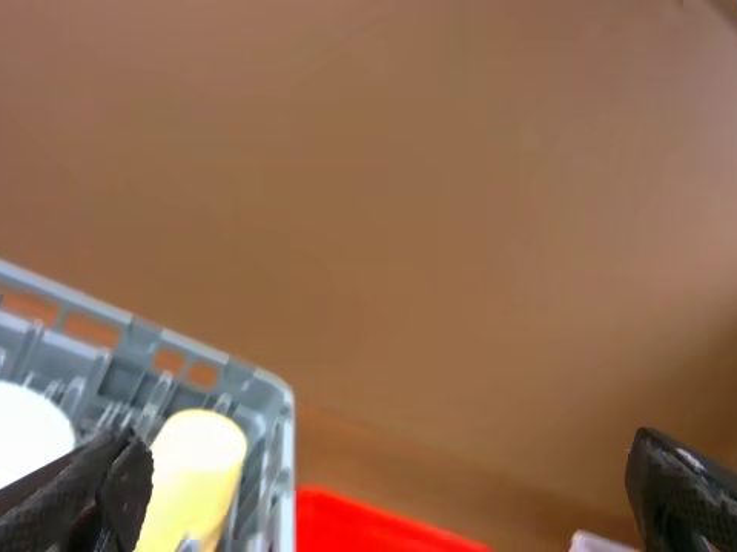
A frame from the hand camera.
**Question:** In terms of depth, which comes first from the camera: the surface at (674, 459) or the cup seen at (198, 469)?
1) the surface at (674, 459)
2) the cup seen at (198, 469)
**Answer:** 1

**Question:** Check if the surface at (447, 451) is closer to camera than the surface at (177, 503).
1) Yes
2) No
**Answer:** 2

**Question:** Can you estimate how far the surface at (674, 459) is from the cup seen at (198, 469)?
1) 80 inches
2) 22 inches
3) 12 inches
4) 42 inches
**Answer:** 3

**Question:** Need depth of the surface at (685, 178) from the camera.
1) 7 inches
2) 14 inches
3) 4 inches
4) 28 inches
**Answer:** 4

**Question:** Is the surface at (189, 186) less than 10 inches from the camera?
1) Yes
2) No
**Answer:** 2

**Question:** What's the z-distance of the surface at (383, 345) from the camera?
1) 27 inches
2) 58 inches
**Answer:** 1

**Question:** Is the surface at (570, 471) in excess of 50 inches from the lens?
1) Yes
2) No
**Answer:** 2

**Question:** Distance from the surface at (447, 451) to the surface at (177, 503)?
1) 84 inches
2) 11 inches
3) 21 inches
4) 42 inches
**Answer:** 3

